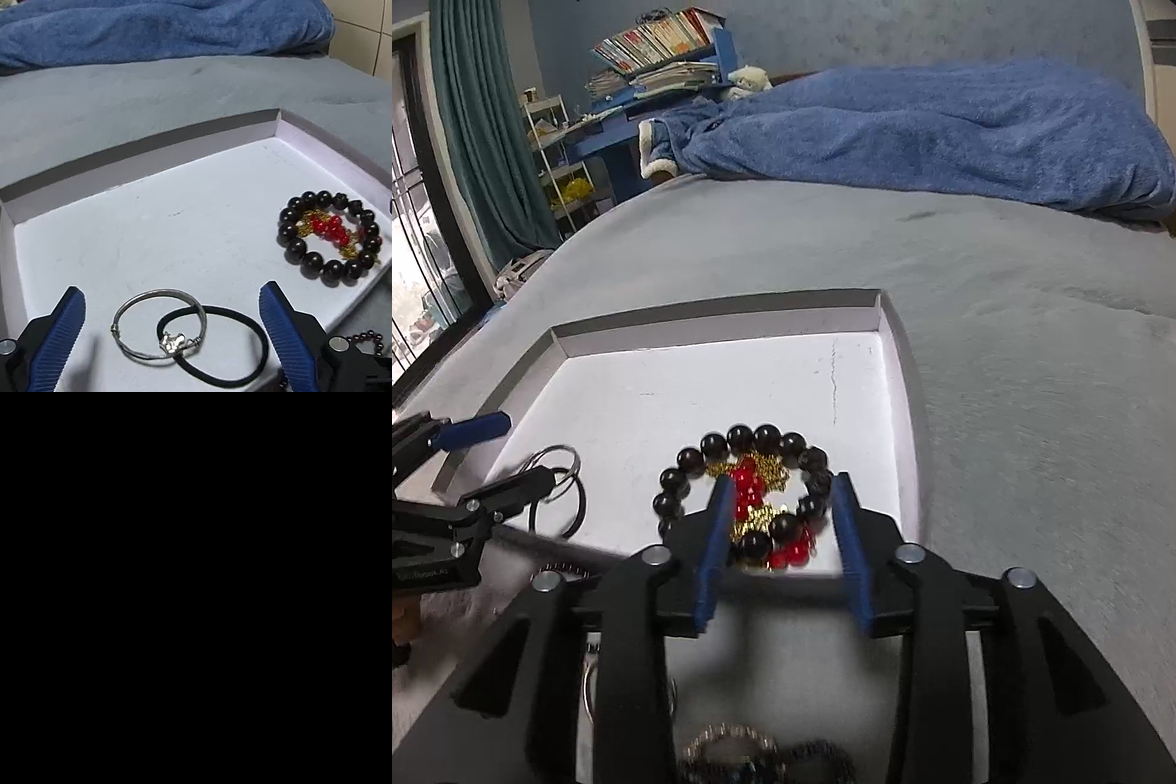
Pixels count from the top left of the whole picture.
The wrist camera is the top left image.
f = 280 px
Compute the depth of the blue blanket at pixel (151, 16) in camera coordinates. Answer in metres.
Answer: Its depth is about 0.739 metres.
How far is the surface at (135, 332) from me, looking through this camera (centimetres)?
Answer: That's 13.5 centimetres.
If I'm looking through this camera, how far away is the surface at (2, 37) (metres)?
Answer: Estimated at 0.611 metres.
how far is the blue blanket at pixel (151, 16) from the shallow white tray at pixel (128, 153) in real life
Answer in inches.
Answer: Somewhere around 29.2 inches.
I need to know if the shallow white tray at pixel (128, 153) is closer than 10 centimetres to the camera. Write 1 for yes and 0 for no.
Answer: 0
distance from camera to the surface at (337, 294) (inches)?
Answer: 6.1 inches from the camera.
